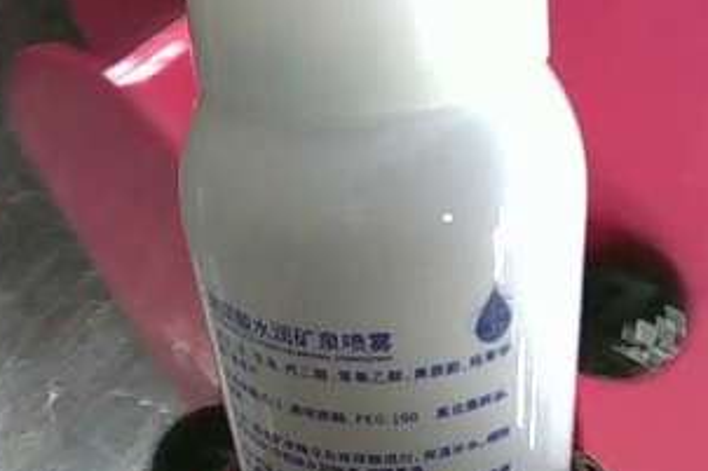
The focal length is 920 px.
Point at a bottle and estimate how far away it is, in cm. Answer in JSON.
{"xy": [385, 169], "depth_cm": 8.6}
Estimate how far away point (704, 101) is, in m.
0.168
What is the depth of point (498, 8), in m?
0.086
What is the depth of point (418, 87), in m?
0.085
